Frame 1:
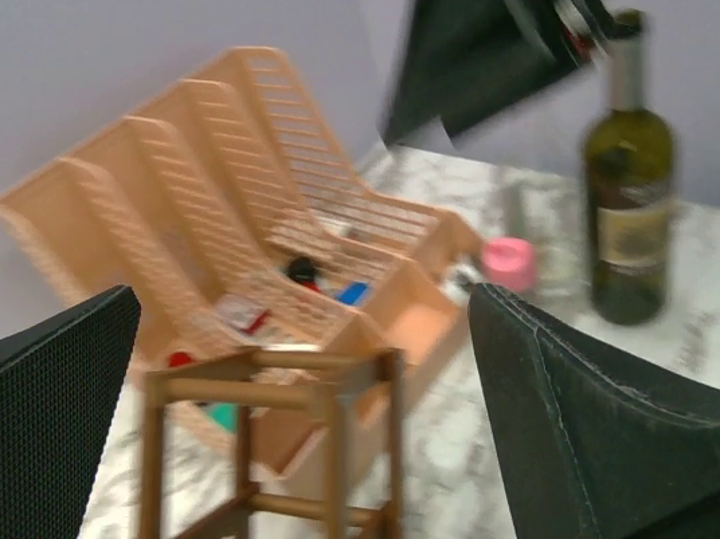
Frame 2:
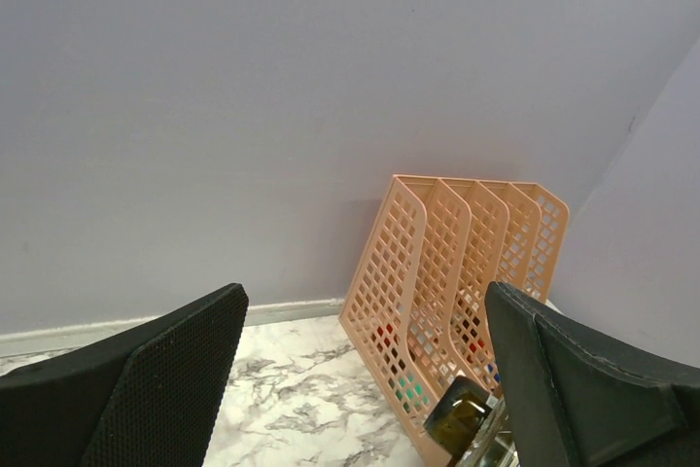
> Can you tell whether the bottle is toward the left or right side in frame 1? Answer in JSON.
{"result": "right"}
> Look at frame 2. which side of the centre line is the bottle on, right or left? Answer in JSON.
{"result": "right"}
